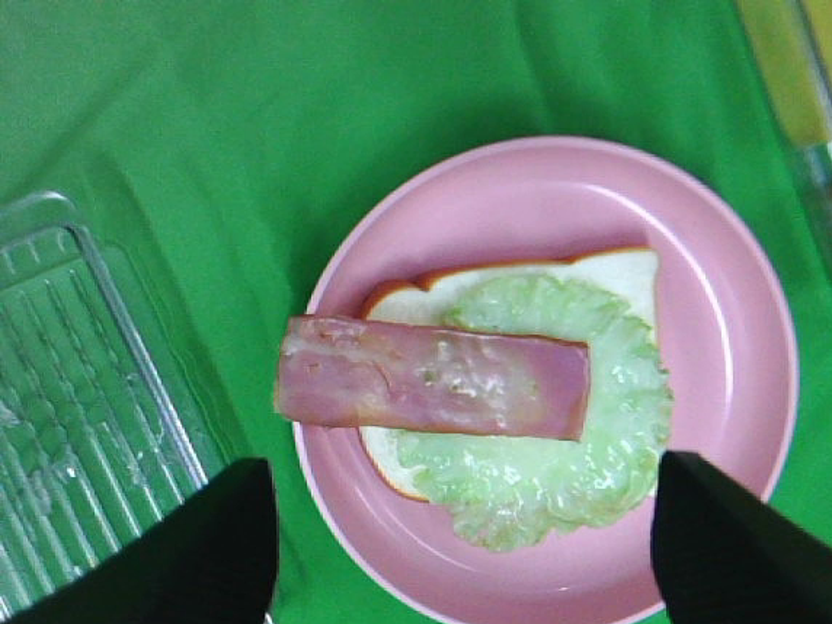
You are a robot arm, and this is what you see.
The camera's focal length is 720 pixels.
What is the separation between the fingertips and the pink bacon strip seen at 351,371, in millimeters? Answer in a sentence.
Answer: The separation between the fingertips and the pink bacon strip seen at 351,371 measures 165 mm.
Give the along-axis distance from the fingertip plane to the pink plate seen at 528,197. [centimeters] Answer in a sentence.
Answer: Looking down the gripper's axis, the fingertips are behind the pink plate seen at 528,197 by 19.9 cm.
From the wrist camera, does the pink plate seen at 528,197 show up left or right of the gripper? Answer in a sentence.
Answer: To grasp the pink plate seen at 528,197, the jaws have to slide right.
